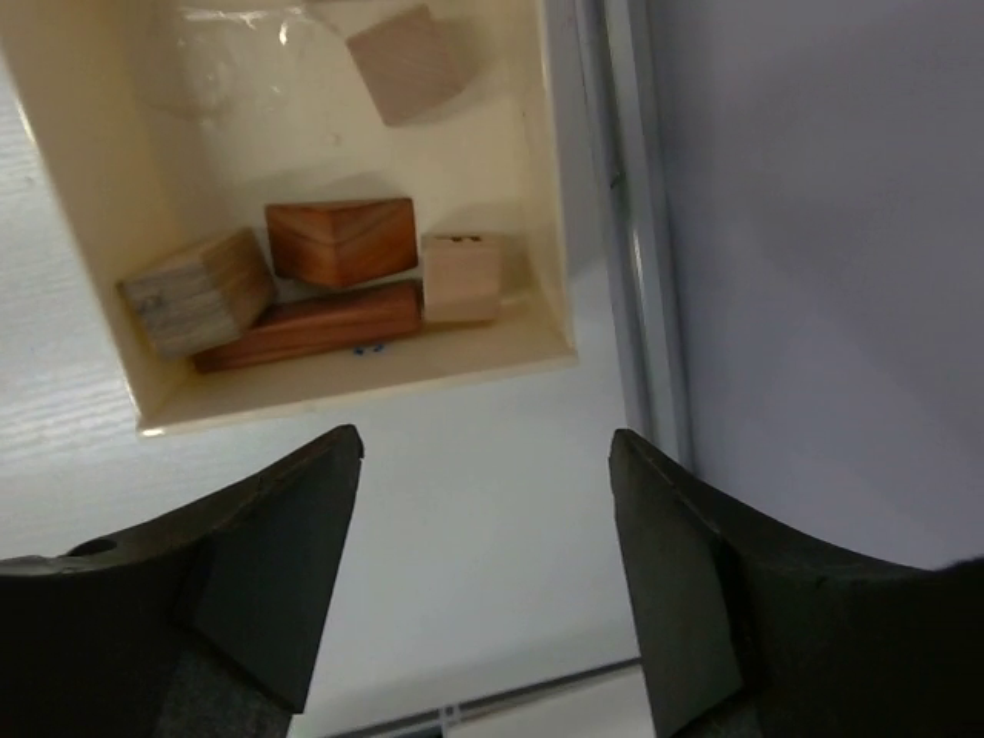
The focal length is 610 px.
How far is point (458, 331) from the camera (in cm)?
24.4
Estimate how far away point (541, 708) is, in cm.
36.0
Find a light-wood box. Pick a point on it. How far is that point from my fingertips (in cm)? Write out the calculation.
Where the fingertips would meet: at (482, 441), depth ~ 14.9 cm
Light-wood box: at (169, 145), depth ~ 23.3 cm
Forward = object depth - fingertip depth = 23.3 - 14.9 = 8.4 cm
Right of the fingertips ~ -12.5 cm
Down from the fingertips ~ -10.4 cm
Straight-line distance = sqrt(forward**2 + right**2 + down**2) = sqrt(8.4**2 + (-12.5)**2 + (-10.4)**2) = 18.3 cm
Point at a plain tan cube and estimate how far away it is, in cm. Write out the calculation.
Position in the image: (463, 265)
Edge pixels: (462, 237), (462, 322)
Span in the image = 322 - 237 = 85 px
Actual span ~ 3.3 cm
Depth = focal length * actual span / span in the image = 610 * 3.3 / 85 = 23.7 cm
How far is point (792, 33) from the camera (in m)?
0.181
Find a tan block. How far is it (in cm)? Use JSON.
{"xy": [196, 300], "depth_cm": 19.6}
